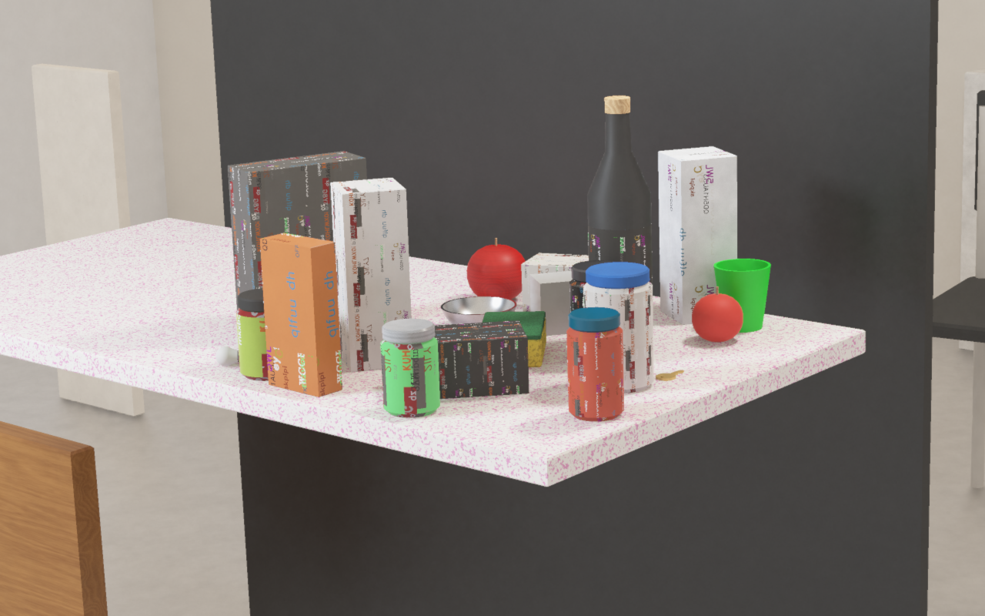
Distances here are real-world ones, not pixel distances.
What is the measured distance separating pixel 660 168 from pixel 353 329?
0.465 metres

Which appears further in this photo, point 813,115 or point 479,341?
point 813,115

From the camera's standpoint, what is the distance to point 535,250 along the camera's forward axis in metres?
3.092

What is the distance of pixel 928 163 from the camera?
8.661 ft

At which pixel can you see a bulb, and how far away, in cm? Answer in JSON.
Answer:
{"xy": [227, 356], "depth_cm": 251.7}

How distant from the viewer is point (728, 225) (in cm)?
263.4

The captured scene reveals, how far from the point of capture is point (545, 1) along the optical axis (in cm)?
298.4

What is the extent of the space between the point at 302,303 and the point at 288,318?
33 millimetres

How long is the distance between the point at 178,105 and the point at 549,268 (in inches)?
181.18

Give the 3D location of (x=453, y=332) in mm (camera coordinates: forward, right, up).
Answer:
(2390, -44, -27)

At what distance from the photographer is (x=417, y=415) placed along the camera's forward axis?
2.297 meters

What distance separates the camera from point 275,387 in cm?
243.2

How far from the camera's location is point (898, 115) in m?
2.652

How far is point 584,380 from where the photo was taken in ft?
7.382

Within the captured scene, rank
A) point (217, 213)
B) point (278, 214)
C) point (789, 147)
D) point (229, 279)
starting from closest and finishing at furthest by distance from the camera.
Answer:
point (278, 214) → point (789, 147) → point (229, 279) → point (217, 213)

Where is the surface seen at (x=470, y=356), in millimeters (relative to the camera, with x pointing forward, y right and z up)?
(2357, -24, -54)

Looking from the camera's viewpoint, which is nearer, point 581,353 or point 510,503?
point 581,353

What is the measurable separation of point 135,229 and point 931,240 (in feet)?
4.254
